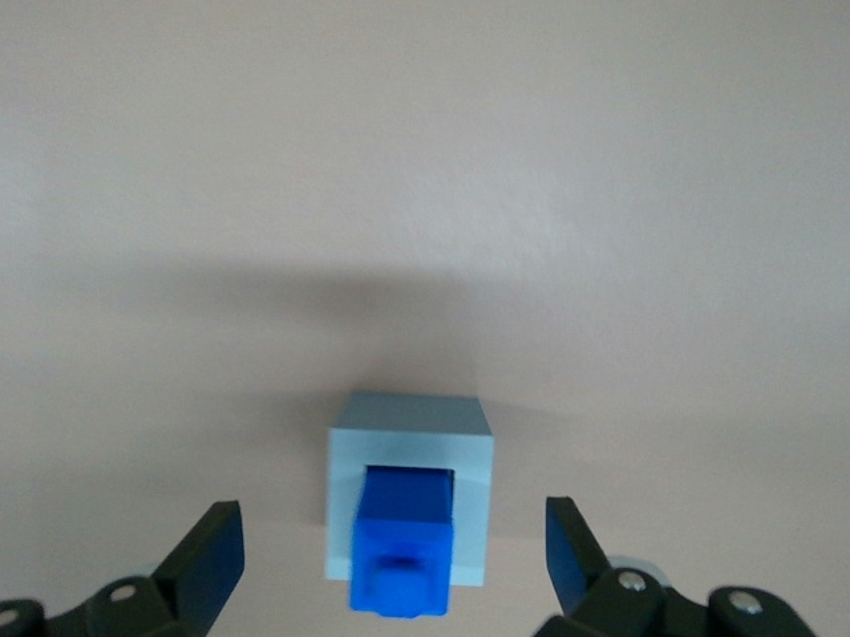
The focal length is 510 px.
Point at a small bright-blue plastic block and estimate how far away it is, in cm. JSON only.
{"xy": [403, 523], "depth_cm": 22.8}
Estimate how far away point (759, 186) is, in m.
0.342
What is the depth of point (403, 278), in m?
0.346
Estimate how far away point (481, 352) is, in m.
0.353
